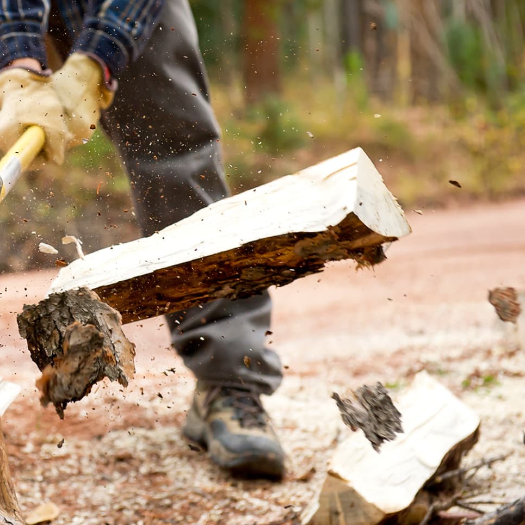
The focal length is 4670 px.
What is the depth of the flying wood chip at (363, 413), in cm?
429.0
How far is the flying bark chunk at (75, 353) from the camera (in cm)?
423.7
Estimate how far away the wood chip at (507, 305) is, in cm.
434.8
